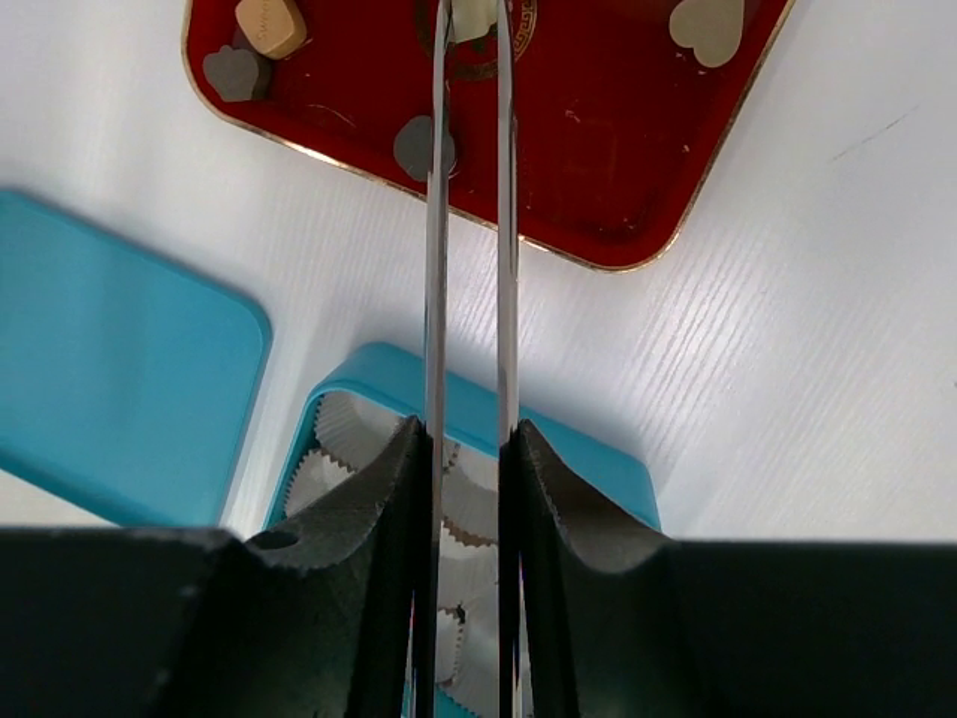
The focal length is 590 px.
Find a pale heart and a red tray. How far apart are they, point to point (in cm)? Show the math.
Pale heart: pixel (706, 26), depth: about 23.3 cm
Red tray: pixel (625, 120), depth: about 26.1 cm
Gap across the image: about 3.7 cm
Depth gap = 26.1 - 23.3 = 2.8 cm
Total distance = sqrt(gap across the image^2 + depth gap^2) = sqrt(3.7^2 + 2.8^2) = 4.6 cm
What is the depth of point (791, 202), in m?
0.263
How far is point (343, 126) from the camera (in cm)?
27.9
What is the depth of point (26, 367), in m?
0.362
